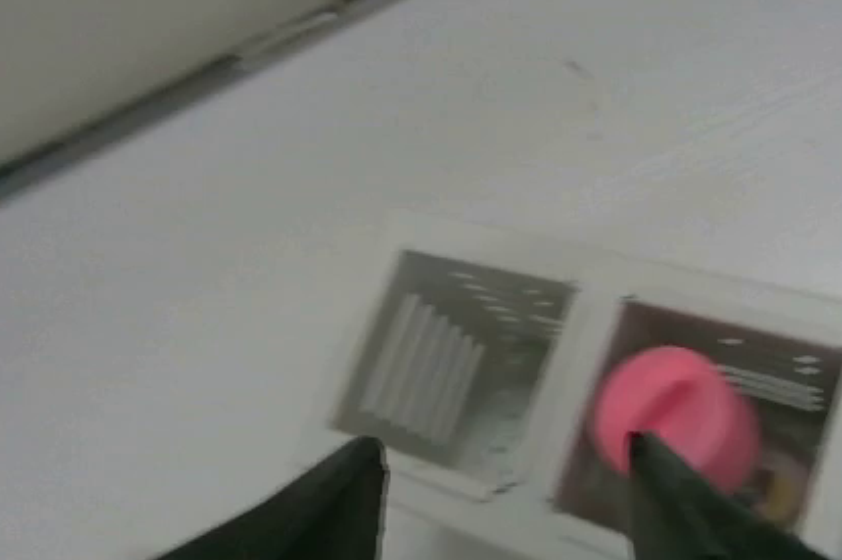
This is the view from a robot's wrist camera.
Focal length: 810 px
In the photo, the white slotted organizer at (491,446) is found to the left of the gripper.
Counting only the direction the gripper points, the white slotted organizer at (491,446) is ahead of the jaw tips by 13 centimeters.
